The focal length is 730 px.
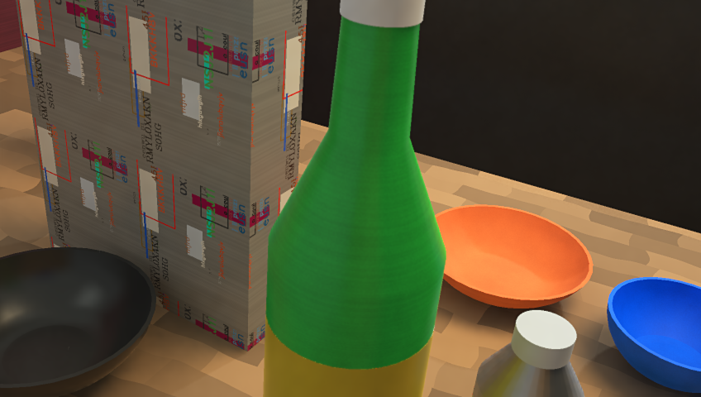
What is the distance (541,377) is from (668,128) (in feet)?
2.35

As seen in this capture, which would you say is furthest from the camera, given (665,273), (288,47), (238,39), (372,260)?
(665,273)

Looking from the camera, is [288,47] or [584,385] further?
[584,385]

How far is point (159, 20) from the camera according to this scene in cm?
43.7

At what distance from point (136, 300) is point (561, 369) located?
0.30 m

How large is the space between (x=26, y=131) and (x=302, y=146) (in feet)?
0.99

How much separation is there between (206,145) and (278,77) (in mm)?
65

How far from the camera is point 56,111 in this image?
52.7cm

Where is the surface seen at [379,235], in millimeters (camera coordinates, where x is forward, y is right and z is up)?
(275, 11, -14)

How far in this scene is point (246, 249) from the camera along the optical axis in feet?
1.56

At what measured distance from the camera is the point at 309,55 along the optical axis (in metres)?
1.17

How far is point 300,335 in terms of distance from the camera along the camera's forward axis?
11.57 inches

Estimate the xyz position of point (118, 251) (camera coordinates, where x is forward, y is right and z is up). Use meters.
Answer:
(0.553, -0.176, -0.040)

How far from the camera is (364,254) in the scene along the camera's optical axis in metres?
0.28

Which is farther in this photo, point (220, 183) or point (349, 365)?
point (220, 183)

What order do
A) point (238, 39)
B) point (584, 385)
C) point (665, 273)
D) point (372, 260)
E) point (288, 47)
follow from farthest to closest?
point (665, 273) > point (584, 385) > point (288, 47) > point (238, 39) > point (372, 260)

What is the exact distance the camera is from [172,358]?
50.5 centimetres

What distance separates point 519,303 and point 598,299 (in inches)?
3.91

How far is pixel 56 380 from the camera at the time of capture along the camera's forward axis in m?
0.42

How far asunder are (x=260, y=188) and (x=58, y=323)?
0.19 metres

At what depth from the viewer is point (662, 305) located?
571mm

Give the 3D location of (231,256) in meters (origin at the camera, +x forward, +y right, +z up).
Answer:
(0.486, -0.079, -0.039)

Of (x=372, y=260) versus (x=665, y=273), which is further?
(x=665, y=273)
